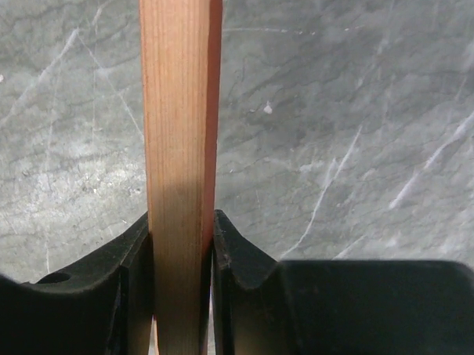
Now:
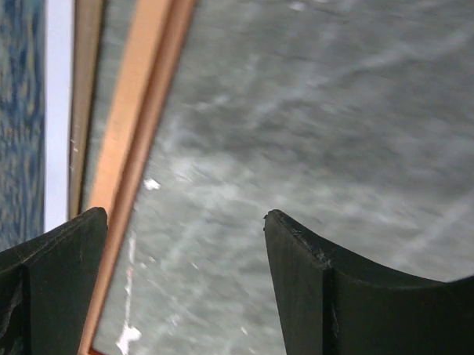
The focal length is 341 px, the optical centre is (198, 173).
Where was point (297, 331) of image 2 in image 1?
on the gripper
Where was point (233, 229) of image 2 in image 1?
out of view
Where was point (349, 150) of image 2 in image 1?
out of view
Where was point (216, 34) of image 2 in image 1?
out of view
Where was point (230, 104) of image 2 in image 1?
out of view
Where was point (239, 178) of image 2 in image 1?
out of view
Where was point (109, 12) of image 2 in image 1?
out of view
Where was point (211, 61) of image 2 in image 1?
out of view
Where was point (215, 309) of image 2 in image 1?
out of view
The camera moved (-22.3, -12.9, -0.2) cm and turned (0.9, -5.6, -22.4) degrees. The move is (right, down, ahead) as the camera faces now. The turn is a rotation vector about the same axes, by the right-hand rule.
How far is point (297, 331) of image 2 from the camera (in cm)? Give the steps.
Same point in image 1: it moves with the camera, so can't triangulate
Estimated depth: about 10.2 cm
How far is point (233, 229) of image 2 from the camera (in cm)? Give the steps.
Same point in image 1: out of view, so can't triangulate
Estimated depth: about 20.3 cm
